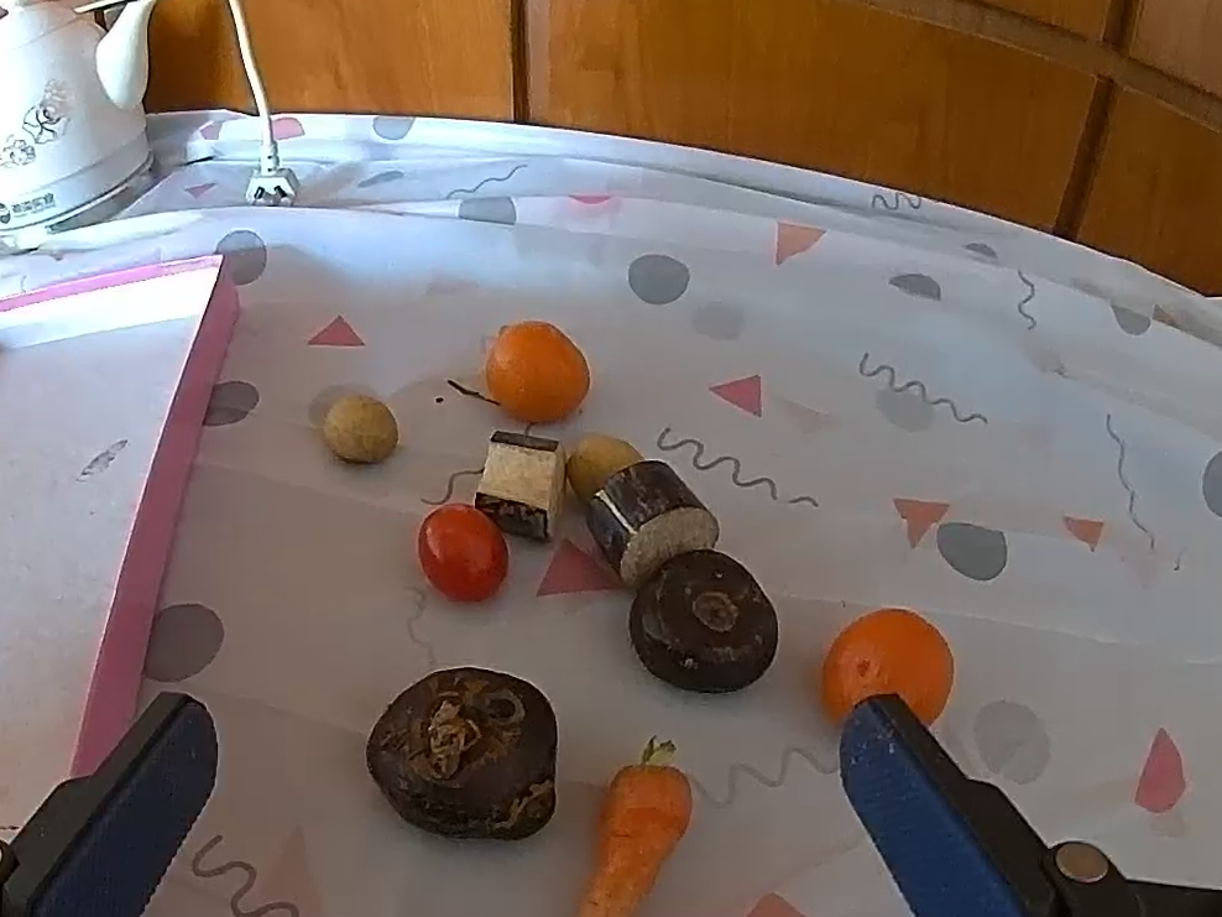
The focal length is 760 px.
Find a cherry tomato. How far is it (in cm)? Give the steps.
Position in the image: (464, 555)
Edges: (463, 504), (463, 600)
Apparent size = 600 - 504 = 96 px
Physical size ≈ 2.9 cm
Depth = focal length × physical size / apparent size = 760 × 2.9 / 96 = 23.0 cm
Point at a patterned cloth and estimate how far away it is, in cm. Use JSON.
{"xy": [1123, 482], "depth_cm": 27.0}
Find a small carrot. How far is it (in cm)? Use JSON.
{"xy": [649, 800], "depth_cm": 17.3}
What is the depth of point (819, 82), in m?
0.406
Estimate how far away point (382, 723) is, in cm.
18.7
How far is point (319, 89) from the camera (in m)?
0.500
